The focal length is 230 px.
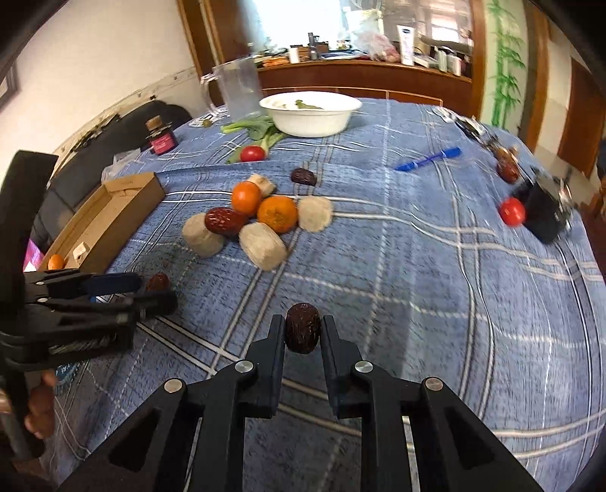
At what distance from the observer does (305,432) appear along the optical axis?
3.96 inches

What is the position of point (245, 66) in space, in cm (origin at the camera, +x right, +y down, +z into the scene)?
(-9.8, -35.3, 30.2)

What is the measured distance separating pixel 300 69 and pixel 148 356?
103.3 cm

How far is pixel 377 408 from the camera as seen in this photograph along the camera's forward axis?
2.22 inches

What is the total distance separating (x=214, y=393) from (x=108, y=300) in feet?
0.68

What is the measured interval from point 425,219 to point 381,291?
8.5 cm

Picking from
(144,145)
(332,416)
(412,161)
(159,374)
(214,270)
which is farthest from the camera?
(144,145)

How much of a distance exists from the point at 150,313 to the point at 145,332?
34mm

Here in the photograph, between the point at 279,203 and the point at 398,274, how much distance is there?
0.10 m

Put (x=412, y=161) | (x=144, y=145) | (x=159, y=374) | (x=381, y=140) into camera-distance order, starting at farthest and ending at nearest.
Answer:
(x=144, y=145) > (x=381, y=140) > (x=412, y=161) > (x=159, y=374)

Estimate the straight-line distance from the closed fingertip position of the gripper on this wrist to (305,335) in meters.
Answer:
0.02

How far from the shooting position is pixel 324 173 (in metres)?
0.23

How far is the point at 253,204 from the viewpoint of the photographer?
19.5 centimetres

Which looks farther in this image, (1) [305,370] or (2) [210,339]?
(2) [210,339]

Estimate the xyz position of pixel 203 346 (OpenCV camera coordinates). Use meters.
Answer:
(-0.066, 0.058, 0.142)

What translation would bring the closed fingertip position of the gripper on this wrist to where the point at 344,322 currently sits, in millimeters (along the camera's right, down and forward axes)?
(27, 2, 10)

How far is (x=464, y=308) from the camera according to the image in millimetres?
125

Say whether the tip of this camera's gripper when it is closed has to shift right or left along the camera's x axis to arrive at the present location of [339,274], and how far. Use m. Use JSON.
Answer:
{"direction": "right", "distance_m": 0.027}

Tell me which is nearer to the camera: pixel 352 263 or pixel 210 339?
pixel 210 339

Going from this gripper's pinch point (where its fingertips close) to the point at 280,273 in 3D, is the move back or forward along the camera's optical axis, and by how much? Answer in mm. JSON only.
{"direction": "forward", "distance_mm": 41}

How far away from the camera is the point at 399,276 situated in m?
0.15

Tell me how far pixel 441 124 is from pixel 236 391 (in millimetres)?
474

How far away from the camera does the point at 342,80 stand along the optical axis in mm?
673

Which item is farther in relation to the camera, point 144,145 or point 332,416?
point 144,145

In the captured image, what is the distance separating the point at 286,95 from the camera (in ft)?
1.07

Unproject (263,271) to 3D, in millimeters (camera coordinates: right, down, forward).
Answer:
(-27, 8, 173)

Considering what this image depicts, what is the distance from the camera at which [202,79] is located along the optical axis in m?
0.33
